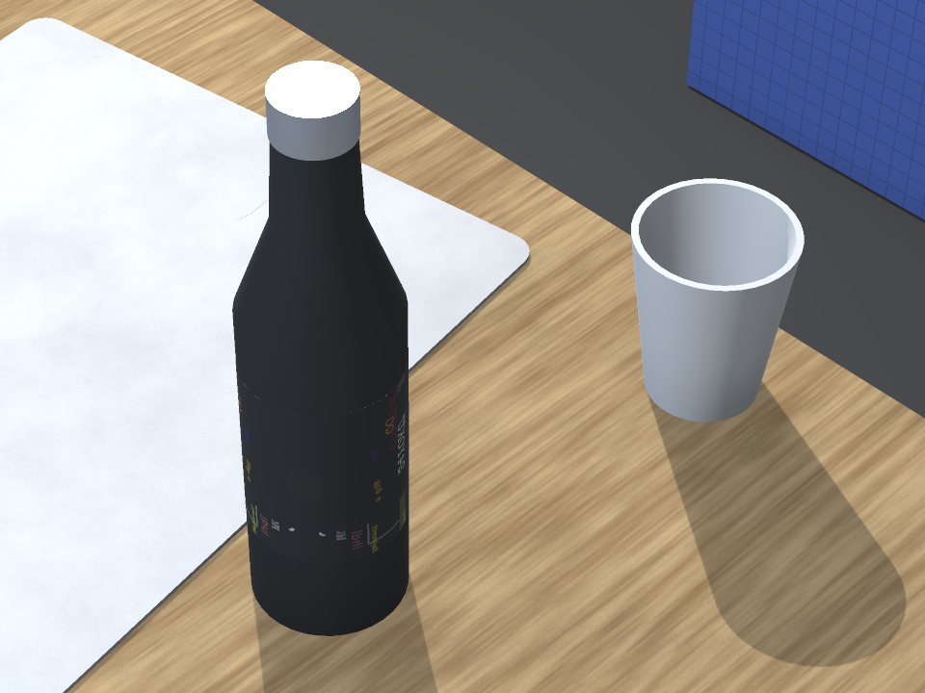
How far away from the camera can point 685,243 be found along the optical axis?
1004mm

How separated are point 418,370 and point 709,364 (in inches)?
4.93

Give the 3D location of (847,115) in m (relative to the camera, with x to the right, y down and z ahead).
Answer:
(0.358, -0.216, 2.308)

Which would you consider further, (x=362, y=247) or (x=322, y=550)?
(x=322, y=550)

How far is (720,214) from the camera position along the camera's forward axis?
39.27 inches

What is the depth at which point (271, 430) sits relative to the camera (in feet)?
2.800

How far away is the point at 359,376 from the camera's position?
2.736 ft

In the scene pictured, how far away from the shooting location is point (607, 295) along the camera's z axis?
1.060 meters

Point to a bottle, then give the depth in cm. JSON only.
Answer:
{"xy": [322, 373], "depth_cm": 82.8}

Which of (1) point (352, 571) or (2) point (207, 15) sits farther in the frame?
(2) point (207, 15)

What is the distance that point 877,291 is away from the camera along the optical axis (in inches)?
88.04

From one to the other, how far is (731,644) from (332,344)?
0.205 meters

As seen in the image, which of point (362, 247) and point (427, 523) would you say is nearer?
point (362, 247)

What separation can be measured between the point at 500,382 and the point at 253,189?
162 mm

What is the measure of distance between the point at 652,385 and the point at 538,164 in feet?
4.495

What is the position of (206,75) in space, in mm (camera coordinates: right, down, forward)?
(-121, -128, 1170)

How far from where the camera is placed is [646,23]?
99.64 inches

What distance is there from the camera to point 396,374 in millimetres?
850
